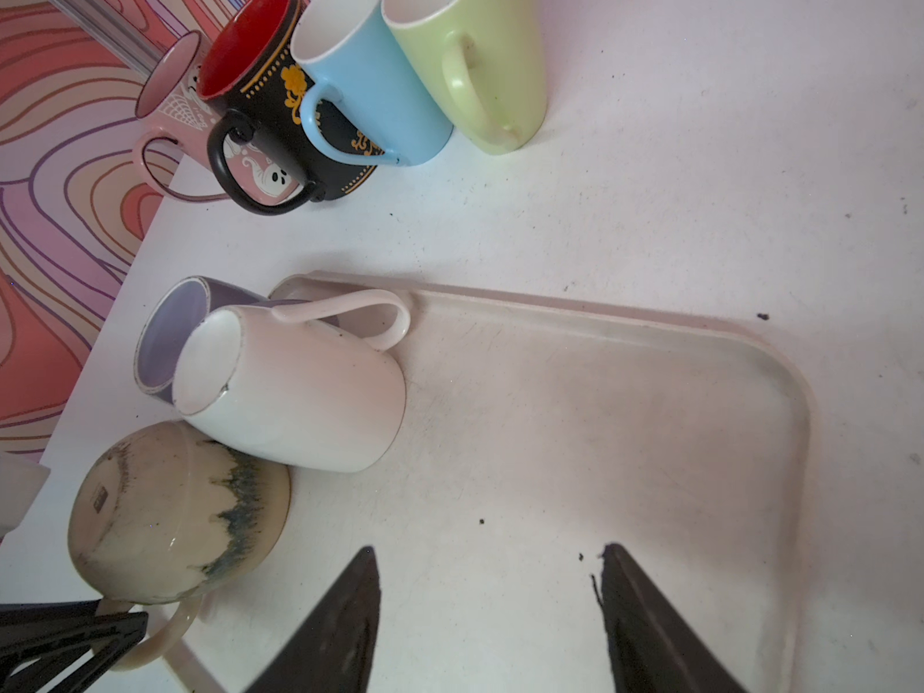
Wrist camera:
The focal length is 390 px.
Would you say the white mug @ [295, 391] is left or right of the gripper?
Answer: Left.
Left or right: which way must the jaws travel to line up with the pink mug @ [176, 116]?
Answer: Left.
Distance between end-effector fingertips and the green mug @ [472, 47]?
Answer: 23.1 cm.
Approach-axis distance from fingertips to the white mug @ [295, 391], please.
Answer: 10.0 cm.
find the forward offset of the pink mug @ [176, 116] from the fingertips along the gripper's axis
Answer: 30.5 cm.
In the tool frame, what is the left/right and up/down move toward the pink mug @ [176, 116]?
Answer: 24.7 cm to the left, 10.2 cm up.
